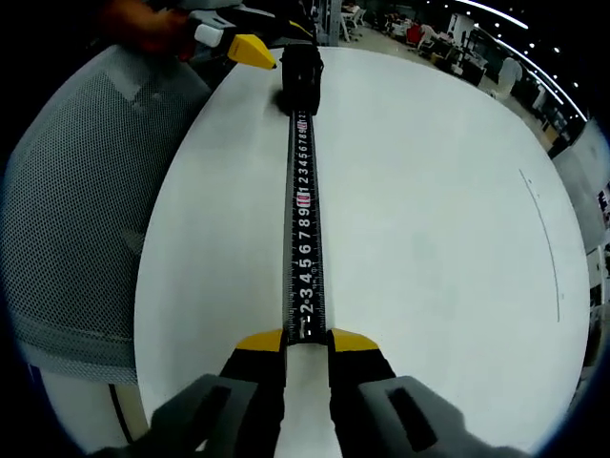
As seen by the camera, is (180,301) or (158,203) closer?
(180,301)

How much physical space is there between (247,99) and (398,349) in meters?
0.347

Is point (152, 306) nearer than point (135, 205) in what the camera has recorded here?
Yes

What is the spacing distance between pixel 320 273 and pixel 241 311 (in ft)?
0.209

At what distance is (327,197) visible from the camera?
169 millimetres

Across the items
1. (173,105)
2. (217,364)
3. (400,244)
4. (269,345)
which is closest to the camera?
(269,345)

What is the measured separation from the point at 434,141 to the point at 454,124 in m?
0.106

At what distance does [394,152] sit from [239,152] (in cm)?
16.7

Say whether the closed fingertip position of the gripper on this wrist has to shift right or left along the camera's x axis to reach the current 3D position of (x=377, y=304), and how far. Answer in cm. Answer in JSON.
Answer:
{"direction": "right", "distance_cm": 4.7}

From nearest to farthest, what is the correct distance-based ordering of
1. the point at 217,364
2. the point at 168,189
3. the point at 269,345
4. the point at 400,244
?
the point at 269,345 → the point at 217,364 → the point at 400,244 → the point at 168,189

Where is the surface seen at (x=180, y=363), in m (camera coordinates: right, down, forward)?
(-0.102, 0.102, 0.113)

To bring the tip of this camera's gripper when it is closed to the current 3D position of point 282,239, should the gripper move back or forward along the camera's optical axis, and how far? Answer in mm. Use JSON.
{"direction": "forward", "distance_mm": 29}

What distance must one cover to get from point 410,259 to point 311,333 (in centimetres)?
9.7

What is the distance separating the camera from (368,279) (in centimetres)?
14.3

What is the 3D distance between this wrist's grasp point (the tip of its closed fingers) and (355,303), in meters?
0.034

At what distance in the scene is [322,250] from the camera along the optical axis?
15.1 cm

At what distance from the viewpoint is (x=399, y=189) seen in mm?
174

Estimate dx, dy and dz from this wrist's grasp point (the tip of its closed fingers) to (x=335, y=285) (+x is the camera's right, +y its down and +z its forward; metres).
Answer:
(0.015, -0.026, 0.015)

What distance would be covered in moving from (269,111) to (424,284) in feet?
0.858

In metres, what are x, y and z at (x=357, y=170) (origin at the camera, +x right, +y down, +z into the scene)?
(0.047, -0.063, 0.182)

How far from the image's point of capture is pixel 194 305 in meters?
0.133

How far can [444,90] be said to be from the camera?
30.3 cm

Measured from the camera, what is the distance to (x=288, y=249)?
14.3 centimetres

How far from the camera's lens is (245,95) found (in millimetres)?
246

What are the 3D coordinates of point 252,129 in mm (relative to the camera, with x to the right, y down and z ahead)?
(-66, -126, 207)

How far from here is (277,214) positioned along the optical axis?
6.40 inches

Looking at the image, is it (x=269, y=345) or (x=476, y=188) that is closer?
(x=269, y=345)
